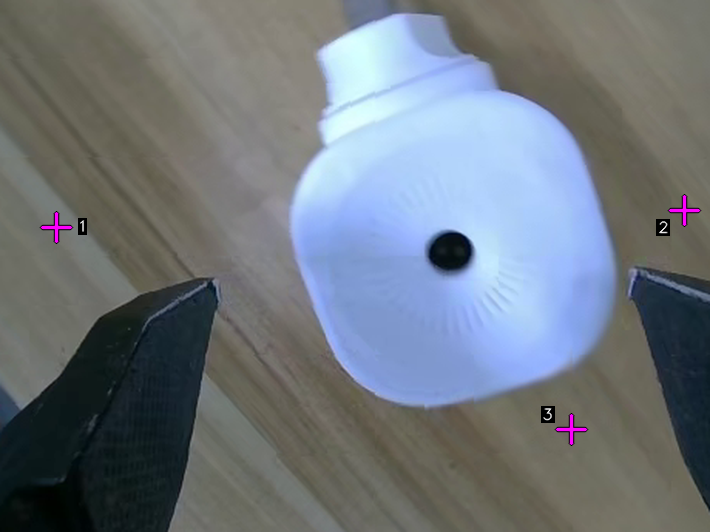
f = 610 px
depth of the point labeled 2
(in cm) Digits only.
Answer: 14.2
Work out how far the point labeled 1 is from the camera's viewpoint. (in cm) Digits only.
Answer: 16.1
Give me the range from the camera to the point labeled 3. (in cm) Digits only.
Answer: 15.8
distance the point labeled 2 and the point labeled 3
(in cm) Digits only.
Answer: 6.3
